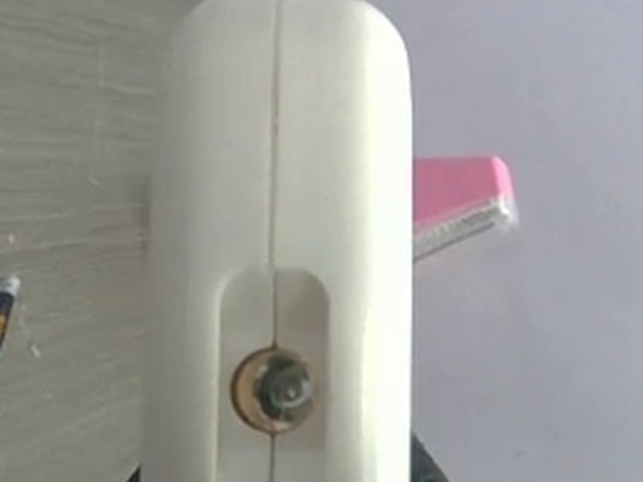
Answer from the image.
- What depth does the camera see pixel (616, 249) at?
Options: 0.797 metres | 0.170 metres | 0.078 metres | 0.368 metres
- 0.797 metres
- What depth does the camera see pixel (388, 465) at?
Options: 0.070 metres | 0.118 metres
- 0.070 metres
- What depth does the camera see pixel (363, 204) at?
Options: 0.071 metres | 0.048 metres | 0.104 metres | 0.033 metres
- 0.071 metres
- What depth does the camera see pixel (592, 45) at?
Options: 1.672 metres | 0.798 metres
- 0.798 metres
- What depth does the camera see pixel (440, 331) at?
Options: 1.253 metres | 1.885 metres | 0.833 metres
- 0.833 metres
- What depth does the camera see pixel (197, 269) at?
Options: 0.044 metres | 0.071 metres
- 0.071 metres
